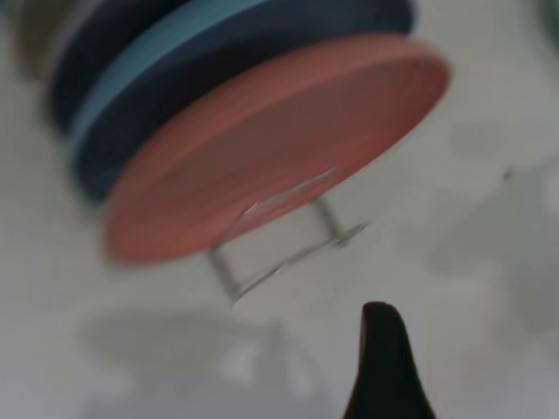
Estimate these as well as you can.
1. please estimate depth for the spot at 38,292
373 millimeters.
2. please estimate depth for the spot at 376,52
244 millimeters.
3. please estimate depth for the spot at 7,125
392 millimeters.
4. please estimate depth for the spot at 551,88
459 millimeters.
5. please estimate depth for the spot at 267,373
385 millimeters.
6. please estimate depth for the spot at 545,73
461 millimeters.
